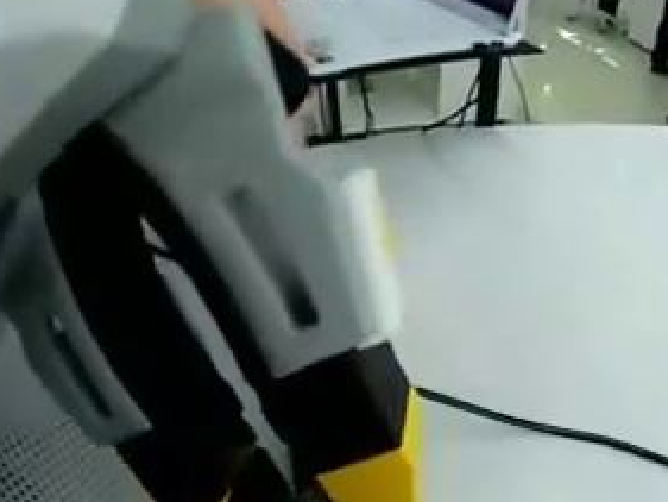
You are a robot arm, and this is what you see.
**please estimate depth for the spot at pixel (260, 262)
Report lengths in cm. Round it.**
8

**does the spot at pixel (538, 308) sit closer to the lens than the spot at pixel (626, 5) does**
Yes.

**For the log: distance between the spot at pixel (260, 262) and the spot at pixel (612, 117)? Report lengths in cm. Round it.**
279

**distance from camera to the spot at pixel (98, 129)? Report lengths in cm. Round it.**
8

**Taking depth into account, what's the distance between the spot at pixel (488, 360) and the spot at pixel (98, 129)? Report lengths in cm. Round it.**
35

